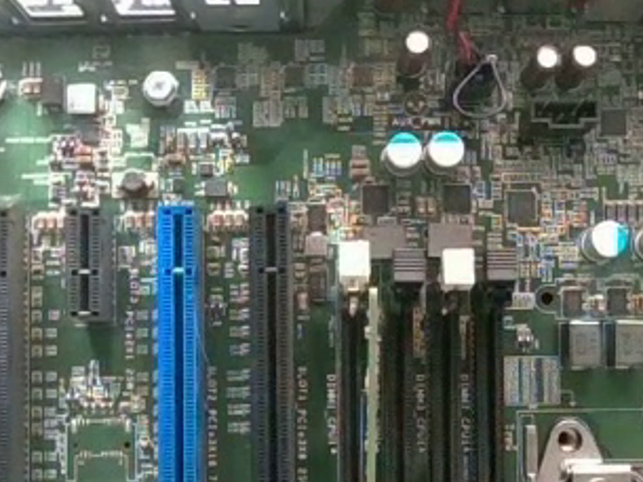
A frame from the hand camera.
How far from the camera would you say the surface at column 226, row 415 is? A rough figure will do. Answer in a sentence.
The scene depth at the surface at column 226, row 415 is 0.19 metres.
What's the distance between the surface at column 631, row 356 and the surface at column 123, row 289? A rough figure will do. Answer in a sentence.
In the real scene, the surface at column 631, row 356 and the surface at column 123, row 289 are separated by 0.12 metres, point to point.
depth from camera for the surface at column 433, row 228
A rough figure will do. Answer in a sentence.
The distance between the lens and the surface at column 433, row 228 is 0.19 metres.
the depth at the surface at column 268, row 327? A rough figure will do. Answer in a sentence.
The surface at column 268, row 327 sits 0.19 metres from the camera.
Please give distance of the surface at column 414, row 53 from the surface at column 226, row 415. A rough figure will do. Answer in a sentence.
Measured in 3D, the distance from the surface at column 414, row 53 to the surface at column 226, row 415 is 0.09 metres.
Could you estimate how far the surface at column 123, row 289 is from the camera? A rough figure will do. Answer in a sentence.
The surface at column 123, row 289 appears at a camera distance of 0.19 metres.
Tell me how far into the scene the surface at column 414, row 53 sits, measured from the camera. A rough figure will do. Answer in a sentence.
The z-distance from the camera to the surface at column 414, row 53 is 0.19 metres.
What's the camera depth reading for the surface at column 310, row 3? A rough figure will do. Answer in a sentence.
From the viewpoint of this photo, the surface at column 310, row 3 is 0.20 metres away.
